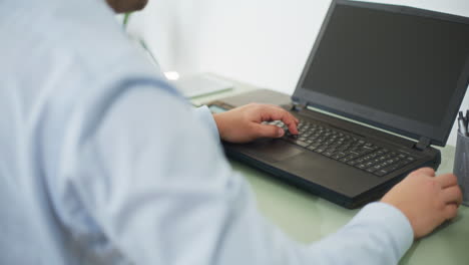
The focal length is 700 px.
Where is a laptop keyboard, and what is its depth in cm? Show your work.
Pixel: (346, 148)
Edges: (268, 122), (404, 166)
Apparent size = sqrt((404 - 268)^2 + (166 - 122)^2) = 143 px
Real size ≈ 25.4 cm
Depth = focal length * real size / apparent size = 700 * 25.4 / 143 = 124.3 cm
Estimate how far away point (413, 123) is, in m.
1.27
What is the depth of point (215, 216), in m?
0.80
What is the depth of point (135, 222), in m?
0.79
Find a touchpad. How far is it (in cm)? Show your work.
Pixel: (273, 150)
Edges: (247, 148), (303, 151)
Apparent size = sqrt((303 - 247)^2 + (151 - 148)^2) = 56 px
Real size ≈ 10.1 cm
Depth = focal length * real size / apparent size = 700 * 10.1 / 56 = 126.2 cm
